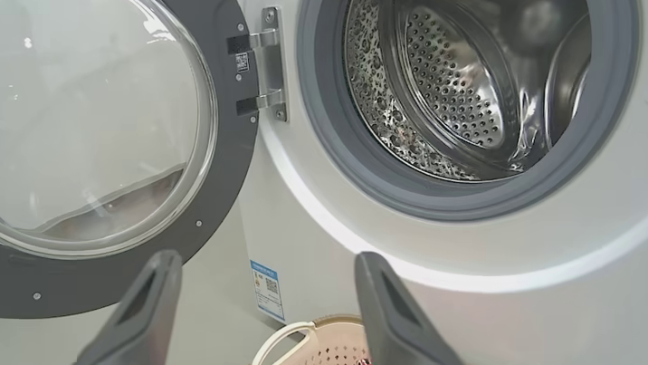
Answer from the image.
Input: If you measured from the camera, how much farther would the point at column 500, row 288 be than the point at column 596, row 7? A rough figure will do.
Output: 0.11 metres
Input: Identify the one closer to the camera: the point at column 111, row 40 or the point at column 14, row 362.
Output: The point at column 111, row 40
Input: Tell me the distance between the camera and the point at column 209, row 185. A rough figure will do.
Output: 0.52 metres
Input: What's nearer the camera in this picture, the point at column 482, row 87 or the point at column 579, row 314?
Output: The point at column 579, row 314
